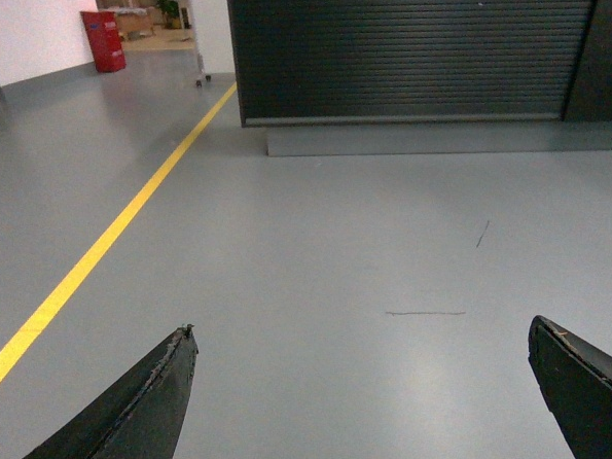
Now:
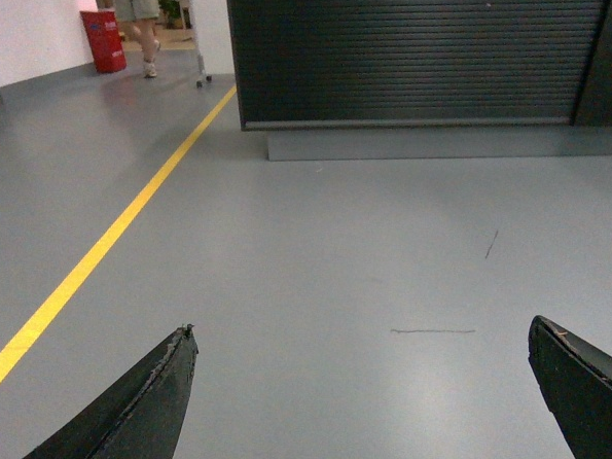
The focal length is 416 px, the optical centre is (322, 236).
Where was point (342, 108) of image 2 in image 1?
[339, 105]
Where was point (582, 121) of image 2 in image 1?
[572, 117]
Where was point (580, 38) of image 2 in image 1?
[569, 36]
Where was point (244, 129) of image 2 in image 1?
[244, 126]
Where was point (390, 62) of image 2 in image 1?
[386, 60]
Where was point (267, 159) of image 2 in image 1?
[267, 155]
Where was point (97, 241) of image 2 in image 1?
[102, 233]
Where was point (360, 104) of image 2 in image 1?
[357, 101]
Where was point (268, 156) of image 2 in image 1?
[268, 153]
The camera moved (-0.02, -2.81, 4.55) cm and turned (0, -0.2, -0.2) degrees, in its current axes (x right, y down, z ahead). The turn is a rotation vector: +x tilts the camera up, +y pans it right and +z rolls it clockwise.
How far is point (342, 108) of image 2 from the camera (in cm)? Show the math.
Match in image 1: (339, 105)
Lens distortion: small
Corrected for the turn = (339, 105) rotated by (0, 0.2, 0.2) degrees = (341, 105)
Parallax in y = 105 − 108 = -3 px, too small to triangulate
Depth by eye ≈ 165.2 cm
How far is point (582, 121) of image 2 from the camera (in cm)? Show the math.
Match in image 1: (572, 117)
Lens distortion: small
Corrected for the turn = (572, 117) rotated by (0, 0.2, 0.2) degrees = (574, 118)
Parallax in x = 574 − 582 = -8 px, too small to triangulate
Depth by eye ≈ 166.7 cm
